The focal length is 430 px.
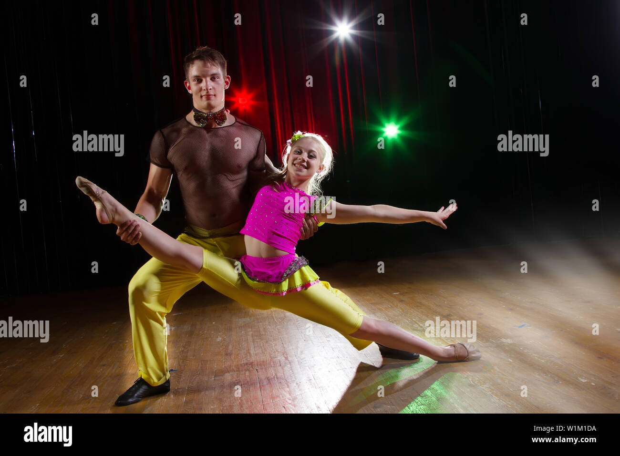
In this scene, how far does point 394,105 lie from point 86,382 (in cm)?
452

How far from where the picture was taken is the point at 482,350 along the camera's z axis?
223 centimetres

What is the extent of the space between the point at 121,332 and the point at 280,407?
1903mm

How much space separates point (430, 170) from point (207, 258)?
14.3 feet

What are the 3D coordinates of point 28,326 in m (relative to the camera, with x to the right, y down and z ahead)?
(-2.42, 0.84, 3.68)

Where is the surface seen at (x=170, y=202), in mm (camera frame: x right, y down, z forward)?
(-1702, -318, 5230)

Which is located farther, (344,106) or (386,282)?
(344,106)

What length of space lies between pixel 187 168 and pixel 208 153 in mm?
118

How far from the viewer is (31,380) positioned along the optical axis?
7.51 feet

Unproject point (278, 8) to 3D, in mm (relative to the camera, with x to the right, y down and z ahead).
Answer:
(-362, -2546, 4953)

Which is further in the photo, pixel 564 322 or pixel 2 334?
pixel 2 334

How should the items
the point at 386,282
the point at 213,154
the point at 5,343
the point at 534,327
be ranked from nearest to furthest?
1. the point at 213,154
2. the point at 534,327
3. the point at 5,343
4. the point at 386,282

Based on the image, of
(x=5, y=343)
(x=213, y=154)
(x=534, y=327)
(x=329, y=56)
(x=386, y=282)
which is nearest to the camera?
(x=213, y=154)

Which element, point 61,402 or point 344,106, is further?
point 344,106

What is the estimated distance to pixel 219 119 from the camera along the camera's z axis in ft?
6.49

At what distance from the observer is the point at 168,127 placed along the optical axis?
78.6 inches

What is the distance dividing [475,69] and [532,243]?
2448 millimetres

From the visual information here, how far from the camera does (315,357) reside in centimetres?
232

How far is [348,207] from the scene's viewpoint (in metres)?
1.96

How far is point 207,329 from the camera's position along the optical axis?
304 cm

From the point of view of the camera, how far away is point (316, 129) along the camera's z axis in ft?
16.9

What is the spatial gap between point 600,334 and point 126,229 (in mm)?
2471
